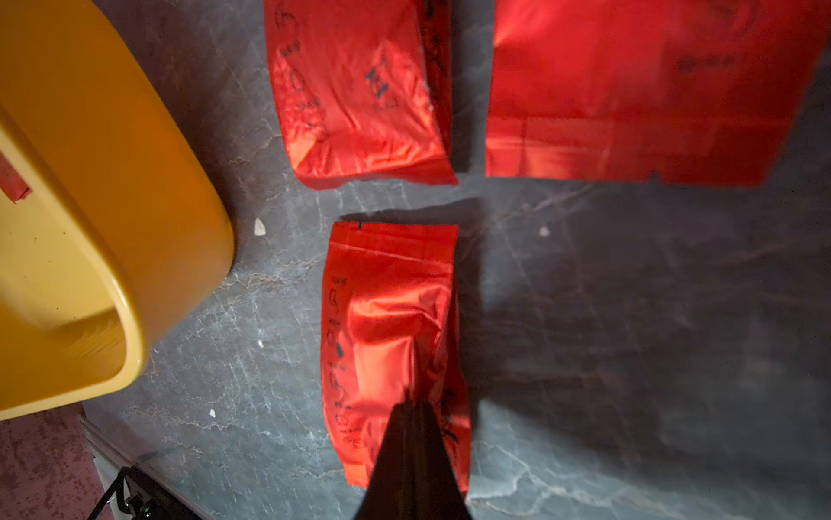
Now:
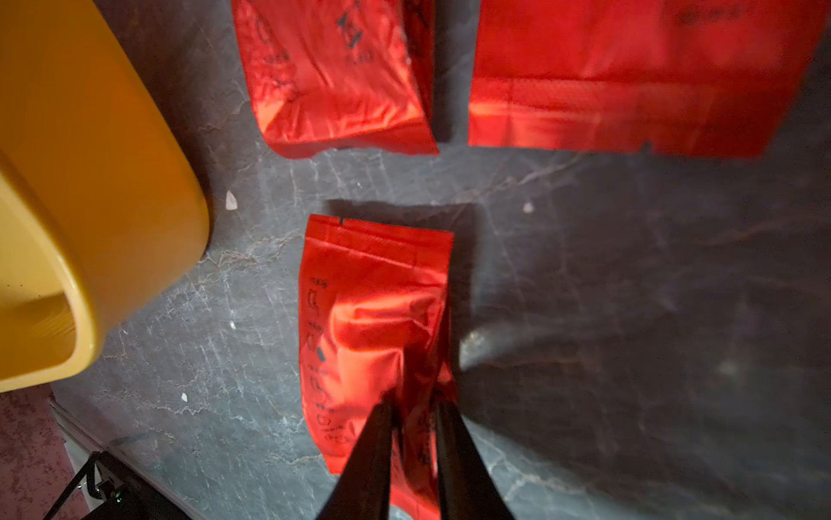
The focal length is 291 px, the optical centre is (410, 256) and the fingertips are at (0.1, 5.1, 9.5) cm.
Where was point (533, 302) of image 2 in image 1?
[552, 319]
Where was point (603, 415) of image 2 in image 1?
[625, 427]
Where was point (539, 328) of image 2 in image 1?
[558, 344]
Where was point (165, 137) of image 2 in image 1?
[195, 168]
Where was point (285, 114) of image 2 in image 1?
[315, 152]
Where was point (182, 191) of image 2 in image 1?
[211, 216]
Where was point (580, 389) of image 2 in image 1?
[601, 403]
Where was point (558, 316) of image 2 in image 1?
[576, 332]
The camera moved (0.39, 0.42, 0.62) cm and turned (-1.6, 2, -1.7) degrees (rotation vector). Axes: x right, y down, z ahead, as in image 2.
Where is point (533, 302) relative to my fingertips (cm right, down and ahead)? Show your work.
Same point in image 1: (552, 319)
Lens distortion: small, but non-square pixels can throw off triangulation
Depth ≈ 8.0 cm
Right of the camera = (x - centre x) * depth / focal length = (533 - 410) * 8.0 / 291 = 3.4 cm
Down from the camera = (y - centre y) * depth / focal length = (302 - 256) * 8.0 / 291 = 1.3 cm
Offset = (right, down, depth) - fingertips = (3.4, 1.3, 8.0) - (0.1, 5.1, 9.5) = (3.3, -3.8, -1.5) cm
Between the fingers? no
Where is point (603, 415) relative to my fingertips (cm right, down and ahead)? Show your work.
Same point in image 1: (625, 427)
Lens distortion: small
Corrected for the turn = (625, 427) rotated by (1.6, -2, 1.7) degrees = (602, 418)
Disparity in y = 418 - 415 = 3 px, too small to triangulate
Depth ≈ 7.8 cm
Right of the camera ≈ 5.2 cm
Down from the camera ≈ 4.0 cm
Offset = (right, down, depth) - fingertips = (5.2, 4.0, 7.8) - (0.1, 5.1, 9.5) = (5.1, -1.1, -1.7) cm
Between the fingers? no
